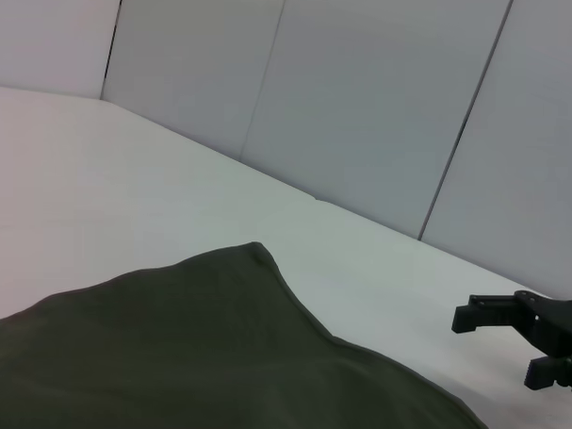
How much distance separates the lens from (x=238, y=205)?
774 mm

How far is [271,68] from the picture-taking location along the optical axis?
3.283ft

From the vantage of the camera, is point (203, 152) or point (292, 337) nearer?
point (292, 337)

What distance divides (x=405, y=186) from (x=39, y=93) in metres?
0.69

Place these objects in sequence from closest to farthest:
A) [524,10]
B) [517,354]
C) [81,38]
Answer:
[517,354]
[524,10]
[81,38]

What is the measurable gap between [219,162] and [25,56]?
1.342 ft

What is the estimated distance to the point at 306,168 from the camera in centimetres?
98.6

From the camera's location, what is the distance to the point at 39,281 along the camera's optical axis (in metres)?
0.42

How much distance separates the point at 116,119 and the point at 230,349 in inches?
30.05

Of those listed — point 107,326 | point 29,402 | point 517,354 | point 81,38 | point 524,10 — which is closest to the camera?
point 29,402

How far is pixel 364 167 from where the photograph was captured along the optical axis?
931 mm

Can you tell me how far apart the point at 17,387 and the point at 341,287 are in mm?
350

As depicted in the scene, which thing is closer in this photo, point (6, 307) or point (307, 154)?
point (6, 307)

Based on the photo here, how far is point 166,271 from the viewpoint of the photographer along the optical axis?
50.1cm

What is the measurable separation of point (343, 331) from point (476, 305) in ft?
0.36

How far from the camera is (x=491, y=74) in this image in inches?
32.51

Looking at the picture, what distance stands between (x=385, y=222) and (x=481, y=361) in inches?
16.26

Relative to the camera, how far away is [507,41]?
2.663 ft

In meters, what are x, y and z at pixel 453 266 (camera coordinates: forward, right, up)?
(0.809, 0.234, -0.073)

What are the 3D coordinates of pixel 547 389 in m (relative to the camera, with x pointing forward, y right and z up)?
(0.510, 0.229, -0.154)

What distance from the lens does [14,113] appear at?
34.72 inches

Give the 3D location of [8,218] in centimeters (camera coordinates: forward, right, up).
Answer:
(51.0, -24.6, -0.3)
